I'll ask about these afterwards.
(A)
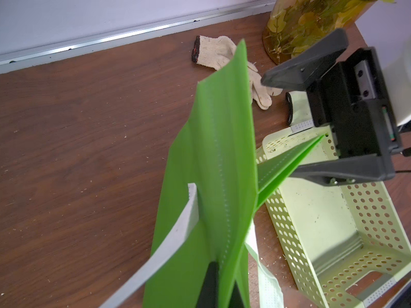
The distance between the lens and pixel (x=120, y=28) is 38.9 cm.
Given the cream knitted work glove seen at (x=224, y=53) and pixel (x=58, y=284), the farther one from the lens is the cream knitted work glove seen at (x=224, y=53).
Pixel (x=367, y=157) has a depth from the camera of 14.5 cm.
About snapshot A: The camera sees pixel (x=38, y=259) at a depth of 26.6 cm.
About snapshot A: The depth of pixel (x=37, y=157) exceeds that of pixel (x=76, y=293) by 3.9 cm.
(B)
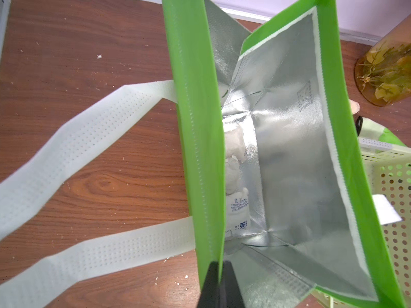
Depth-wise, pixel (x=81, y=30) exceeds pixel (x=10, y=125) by 5.5 cm.
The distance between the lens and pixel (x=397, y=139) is 40.4 cm.
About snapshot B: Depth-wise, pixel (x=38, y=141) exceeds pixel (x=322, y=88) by 17.7 cm.
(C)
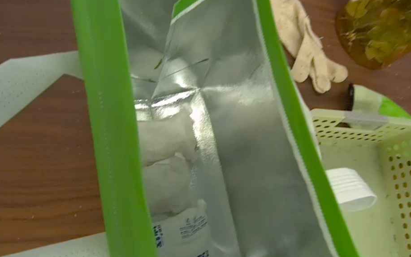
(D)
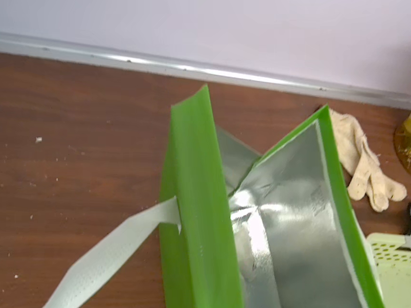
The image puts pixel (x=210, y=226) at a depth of 18.8 cm.
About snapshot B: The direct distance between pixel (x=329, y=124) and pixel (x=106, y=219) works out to 35.2 cm.
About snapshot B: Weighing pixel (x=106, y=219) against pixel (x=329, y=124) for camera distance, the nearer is pixel (x=329, y=124).
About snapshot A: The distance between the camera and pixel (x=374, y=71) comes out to 15.9 cm.
